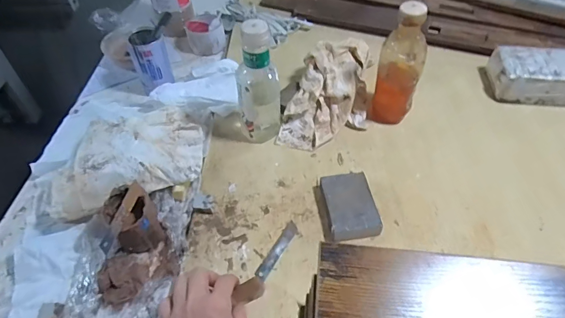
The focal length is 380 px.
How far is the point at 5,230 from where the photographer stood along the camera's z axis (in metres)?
0.568

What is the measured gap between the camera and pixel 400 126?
0.674 meters

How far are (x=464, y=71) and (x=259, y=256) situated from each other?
0.587 m

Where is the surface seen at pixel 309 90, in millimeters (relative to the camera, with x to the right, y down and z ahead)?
(48, -119, 661)

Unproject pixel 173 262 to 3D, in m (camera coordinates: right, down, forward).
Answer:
(-0.149, 0.142, 0.520)

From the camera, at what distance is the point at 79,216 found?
1.792 ft

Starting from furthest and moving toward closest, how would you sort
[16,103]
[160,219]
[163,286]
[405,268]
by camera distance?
[16,103] > [160,219] > [163,286] > [405,268]

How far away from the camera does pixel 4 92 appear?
1.560m

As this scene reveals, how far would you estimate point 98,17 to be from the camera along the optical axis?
3.339 ft

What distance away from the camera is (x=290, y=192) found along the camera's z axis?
59.0 centimetres

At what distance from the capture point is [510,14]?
88.5 cm

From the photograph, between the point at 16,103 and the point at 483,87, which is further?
the point at 16,103

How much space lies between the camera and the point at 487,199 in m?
0.577

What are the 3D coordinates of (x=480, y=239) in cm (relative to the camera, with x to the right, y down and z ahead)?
(28.0, 11.3, 53.7)

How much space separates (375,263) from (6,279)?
510 millimetres

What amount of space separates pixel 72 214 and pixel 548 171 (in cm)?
72.7

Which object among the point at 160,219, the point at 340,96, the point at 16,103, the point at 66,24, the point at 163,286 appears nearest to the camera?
the point at 163,286

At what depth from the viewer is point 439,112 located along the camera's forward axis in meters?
0.704

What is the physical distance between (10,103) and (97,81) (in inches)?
43.42

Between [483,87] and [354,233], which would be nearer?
[354,233]

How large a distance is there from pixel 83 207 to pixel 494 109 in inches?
28.51

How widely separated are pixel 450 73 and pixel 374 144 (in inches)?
10.95

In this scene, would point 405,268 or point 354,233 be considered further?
point 354,233
